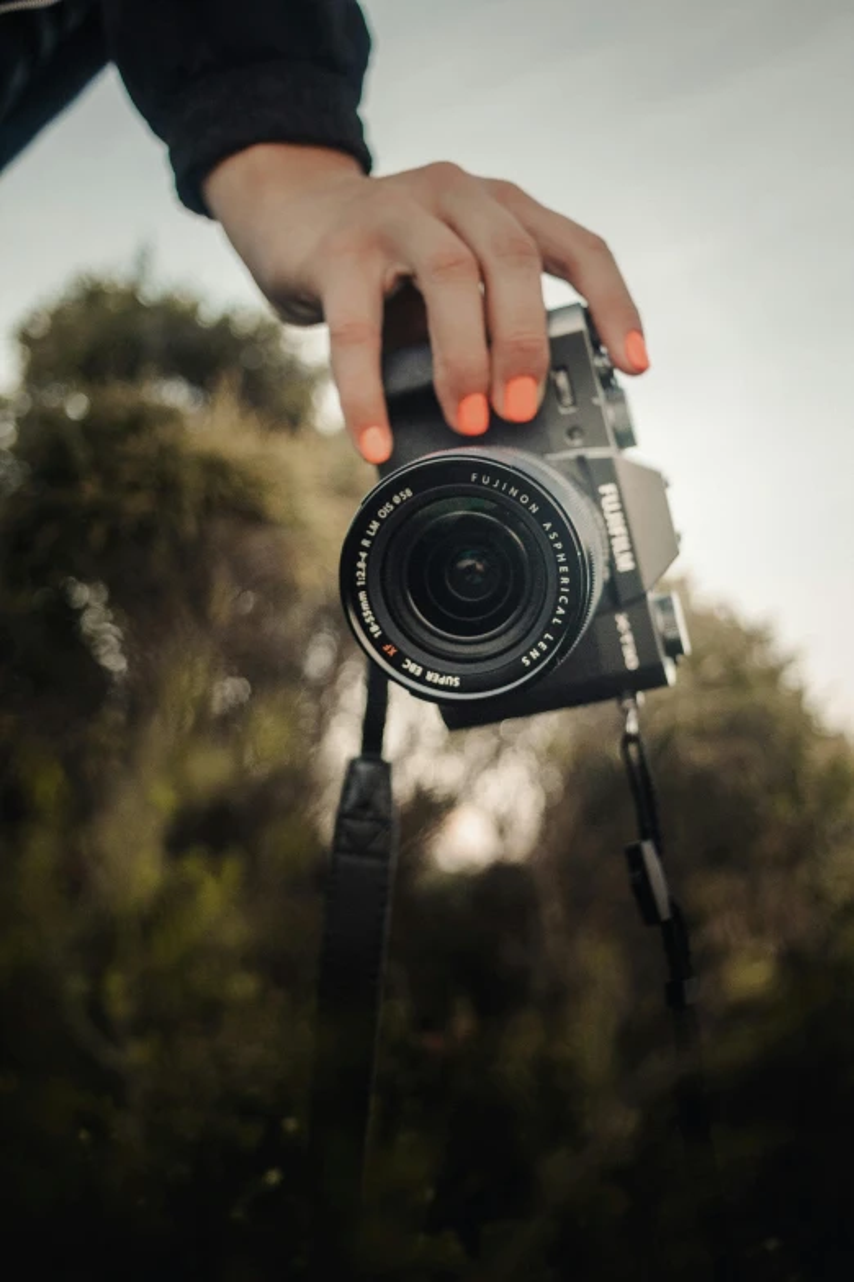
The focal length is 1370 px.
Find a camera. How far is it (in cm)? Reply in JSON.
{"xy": [514, 546], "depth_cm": 36.2}
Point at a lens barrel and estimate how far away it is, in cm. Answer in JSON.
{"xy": [471, 573], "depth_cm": 37.1}
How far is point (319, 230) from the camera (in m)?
0.342
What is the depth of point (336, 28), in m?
0.370
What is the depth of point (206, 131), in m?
0.355
